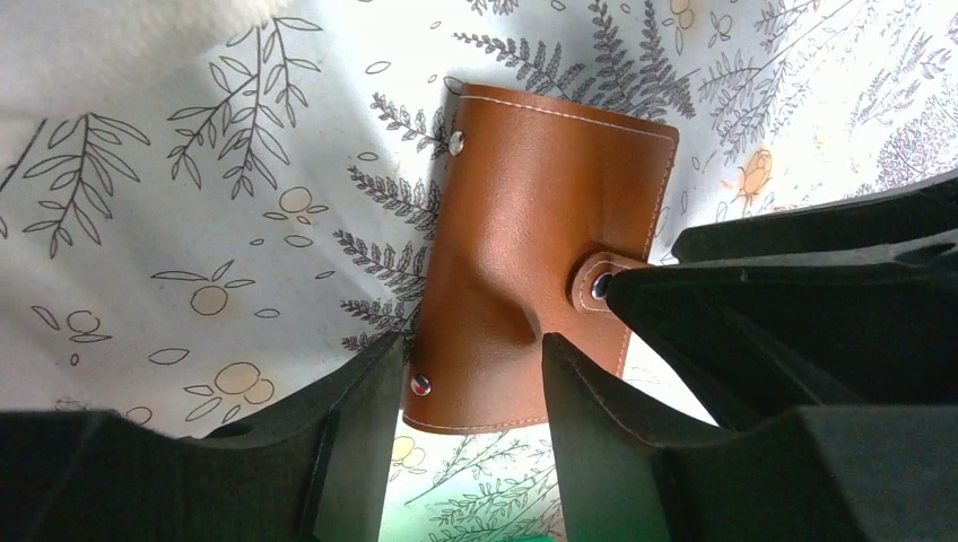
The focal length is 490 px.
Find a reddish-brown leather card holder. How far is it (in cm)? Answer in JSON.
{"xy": [560, 164], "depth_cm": 14.1}
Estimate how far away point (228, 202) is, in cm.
12.0
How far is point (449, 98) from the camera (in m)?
0.136
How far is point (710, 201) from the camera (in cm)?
19.9
